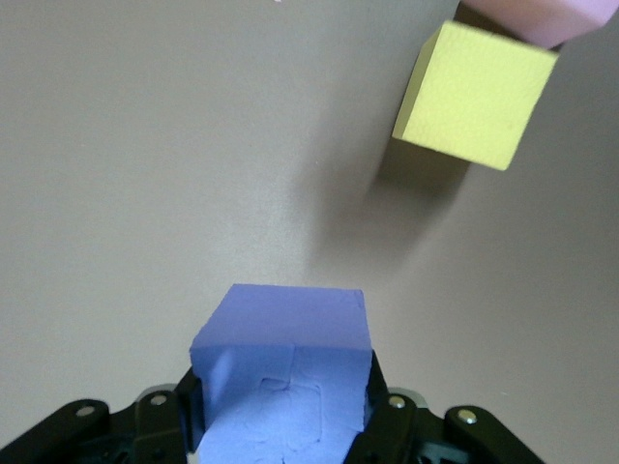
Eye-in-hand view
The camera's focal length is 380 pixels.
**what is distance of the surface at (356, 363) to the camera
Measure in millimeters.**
127 mm

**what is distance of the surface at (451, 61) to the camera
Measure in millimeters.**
189 mm

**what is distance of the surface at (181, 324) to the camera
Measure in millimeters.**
323 mm

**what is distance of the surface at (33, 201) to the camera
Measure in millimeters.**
306 mm

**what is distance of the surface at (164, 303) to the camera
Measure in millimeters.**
319 mm

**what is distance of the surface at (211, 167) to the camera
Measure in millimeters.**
283 mm

